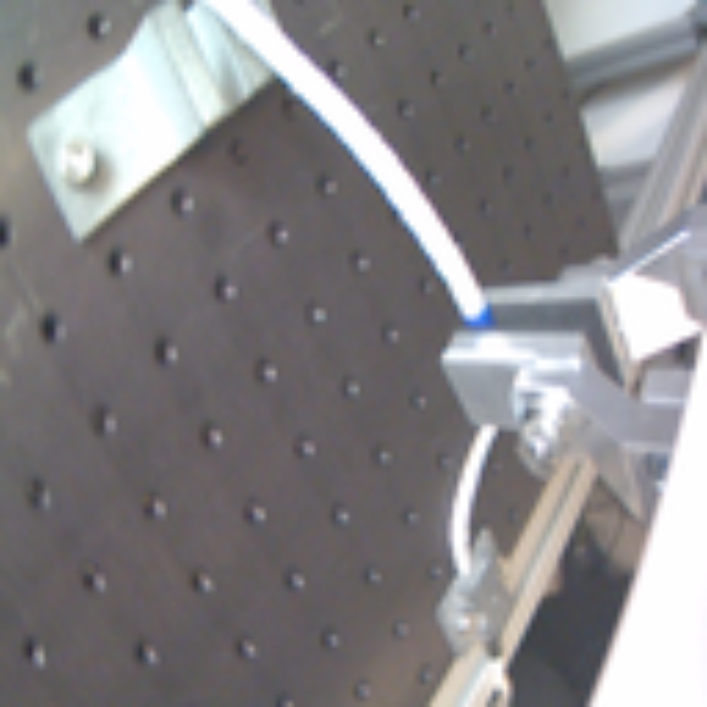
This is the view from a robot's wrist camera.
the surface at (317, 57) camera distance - 0.205 m
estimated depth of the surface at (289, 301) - 0.198 m
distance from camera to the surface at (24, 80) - 0.149 m
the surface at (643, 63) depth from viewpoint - 0.855 m
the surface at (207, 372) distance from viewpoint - 0.179 m
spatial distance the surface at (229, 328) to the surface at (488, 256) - 0.132 m
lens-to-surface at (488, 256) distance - 0.262 m
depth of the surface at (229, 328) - 0.184 m
